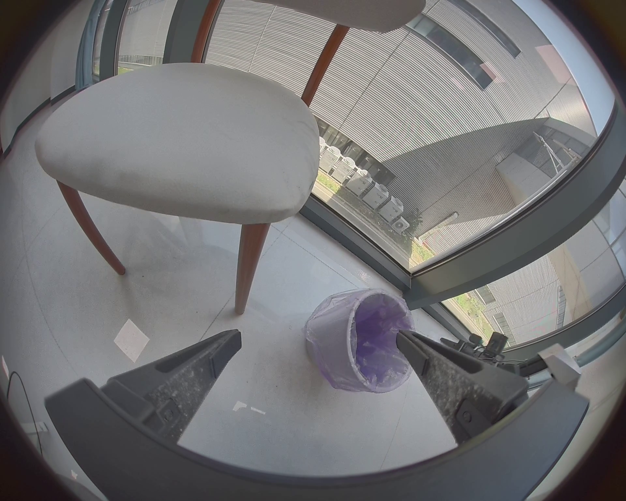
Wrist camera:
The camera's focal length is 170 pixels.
Q: Give the 3D distance separating the point at (307, 235) and the point at (394, 207).
A: 0.365m
Q: The point at (166, 177) vs the point at (394, 207): is the first one nearer the camera? True or false?
A: true
Q: How far off is the point at (169, 285) from whoever took this picture?
A: 0.374m
Q: From this vantage point, how far off is the point at (307, 235)?
A: 0.669m
Q: Give me the range from the camera to the point at (340, 324).
A: 0.311m
Q: What is the Euclidean distance between the point at (166, 177) and the point at (340, 324)?
A: 0.331m
Q: How far is the point at (314, 367) from where the picture was taken?
A: 0.452m
